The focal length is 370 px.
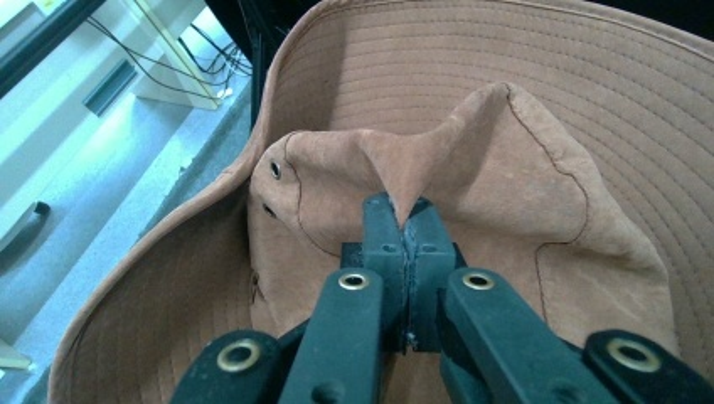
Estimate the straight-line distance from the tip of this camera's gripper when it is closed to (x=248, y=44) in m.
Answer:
1.304

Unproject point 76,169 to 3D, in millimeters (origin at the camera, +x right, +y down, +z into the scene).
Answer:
(-1277, -151, 1649)

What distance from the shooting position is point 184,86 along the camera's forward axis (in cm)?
150.0

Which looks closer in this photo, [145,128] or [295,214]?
[295,214]

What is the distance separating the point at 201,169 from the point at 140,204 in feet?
0.901

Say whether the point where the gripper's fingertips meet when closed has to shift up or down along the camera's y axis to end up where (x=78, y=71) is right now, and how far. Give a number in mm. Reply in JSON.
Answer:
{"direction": "up", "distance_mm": 413}

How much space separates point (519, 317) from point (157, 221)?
4.990 feet

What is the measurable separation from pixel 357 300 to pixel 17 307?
1.805m

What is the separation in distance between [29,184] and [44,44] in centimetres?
54.0

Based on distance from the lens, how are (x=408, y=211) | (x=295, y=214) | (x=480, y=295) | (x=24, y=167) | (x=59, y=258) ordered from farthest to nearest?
(x=59, y=258)
(x=24, y=167)
(x=295, y=214)
(x=408, y=211)
(x=480, y=295)

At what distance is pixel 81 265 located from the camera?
135.1 cm

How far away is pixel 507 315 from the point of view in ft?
0.209

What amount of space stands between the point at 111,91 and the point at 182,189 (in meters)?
0.405

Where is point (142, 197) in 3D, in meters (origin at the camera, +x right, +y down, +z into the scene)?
(-0.856, -0.018, 1.447)

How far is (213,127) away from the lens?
154.6 cm

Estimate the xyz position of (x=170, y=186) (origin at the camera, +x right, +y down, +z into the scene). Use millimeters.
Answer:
(-737, -65, 1440)

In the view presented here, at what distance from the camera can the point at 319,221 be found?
0.485ft

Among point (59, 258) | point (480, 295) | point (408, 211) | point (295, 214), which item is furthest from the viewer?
point (59, 258)

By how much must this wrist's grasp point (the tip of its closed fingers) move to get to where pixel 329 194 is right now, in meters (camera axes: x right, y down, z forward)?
(-0.021, -0.011, 0.033)

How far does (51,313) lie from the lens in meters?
1.275

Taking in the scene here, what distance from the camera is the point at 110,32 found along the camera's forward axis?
1156 millimetres

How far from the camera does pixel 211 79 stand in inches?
63.05

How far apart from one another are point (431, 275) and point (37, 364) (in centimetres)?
161.2

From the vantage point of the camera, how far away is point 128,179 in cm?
152.6

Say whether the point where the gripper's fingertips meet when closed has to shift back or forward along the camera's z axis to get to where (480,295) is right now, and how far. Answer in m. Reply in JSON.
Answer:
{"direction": "back", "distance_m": 0.044}

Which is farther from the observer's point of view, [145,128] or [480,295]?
[145,128]
